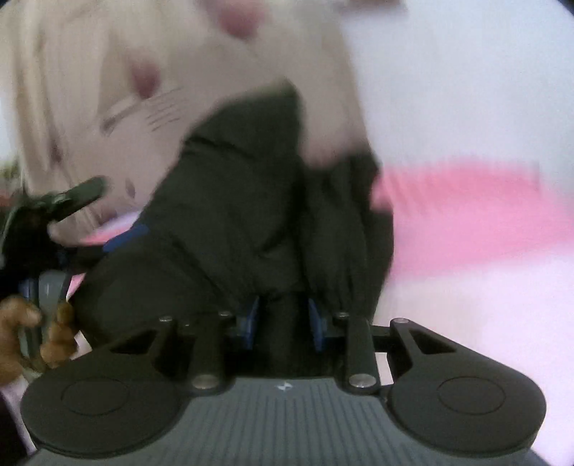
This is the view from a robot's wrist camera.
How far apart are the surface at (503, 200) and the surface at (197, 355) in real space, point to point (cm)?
41.4 cm
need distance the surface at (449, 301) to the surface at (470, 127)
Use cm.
36.2 cm
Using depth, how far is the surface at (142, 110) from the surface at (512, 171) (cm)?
82.2 cm
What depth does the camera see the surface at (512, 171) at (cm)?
34.8 cm
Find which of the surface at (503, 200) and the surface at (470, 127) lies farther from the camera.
the surface at (470, 127)
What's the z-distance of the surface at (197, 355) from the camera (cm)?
6.5 cm
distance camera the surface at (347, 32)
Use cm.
32.3 cm
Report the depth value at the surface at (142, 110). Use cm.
53.3 cm
